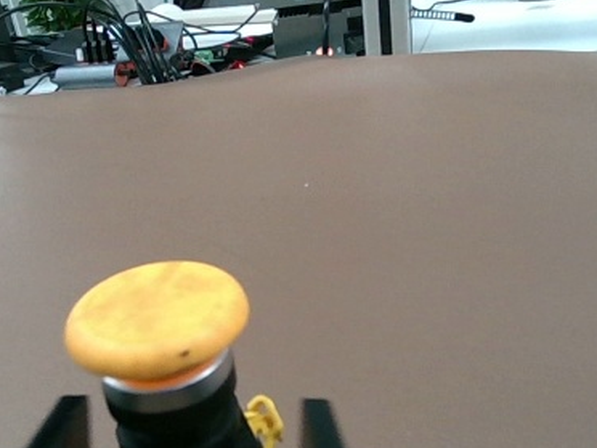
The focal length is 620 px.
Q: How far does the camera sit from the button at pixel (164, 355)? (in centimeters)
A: 11.4 centimeters from the camera.
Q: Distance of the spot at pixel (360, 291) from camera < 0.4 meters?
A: Yep.
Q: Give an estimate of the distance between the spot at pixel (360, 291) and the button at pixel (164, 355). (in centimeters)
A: It's about 15.8 centimeters.
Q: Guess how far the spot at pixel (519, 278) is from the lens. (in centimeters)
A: 26.0 centimeters.
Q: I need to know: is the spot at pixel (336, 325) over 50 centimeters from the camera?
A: Nope.
